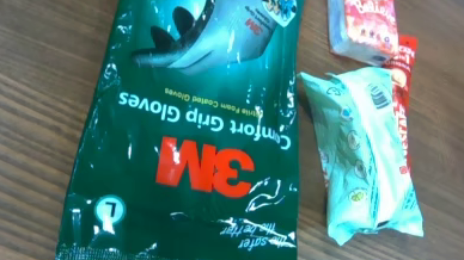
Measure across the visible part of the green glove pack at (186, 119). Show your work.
Real size ~ 13.3 cm
Edges: (87, 115), (297, 125)
Size in pixels = sqrt((297 - 87)**2 + (125 - 115)**2) = 210 px
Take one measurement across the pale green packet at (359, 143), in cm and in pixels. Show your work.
Real size ~ 11.2 cm
Edges: (347, 73), (376, 231)
Size in pixels = sqrt((376 - 347)**2 + (231 - 73)**2) = 161 px
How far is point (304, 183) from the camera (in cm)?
27.3
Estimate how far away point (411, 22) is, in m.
0.366
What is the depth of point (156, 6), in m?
0.244
